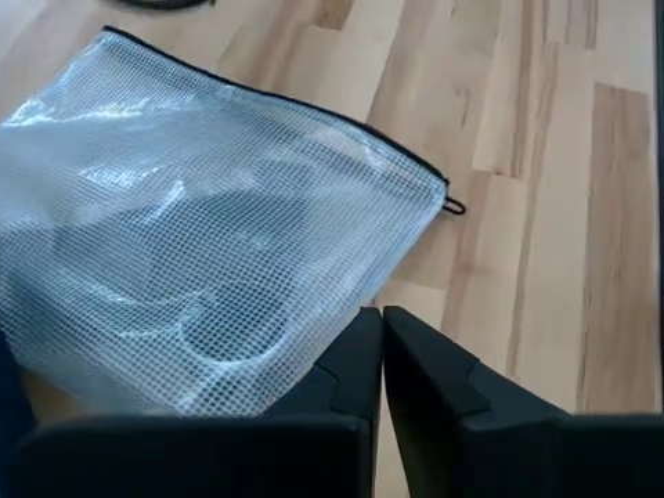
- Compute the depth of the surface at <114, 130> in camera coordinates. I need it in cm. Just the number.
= 33.5
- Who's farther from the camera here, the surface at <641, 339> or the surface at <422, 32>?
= surface at <422, 32>
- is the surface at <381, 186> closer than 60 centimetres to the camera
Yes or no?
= Yes
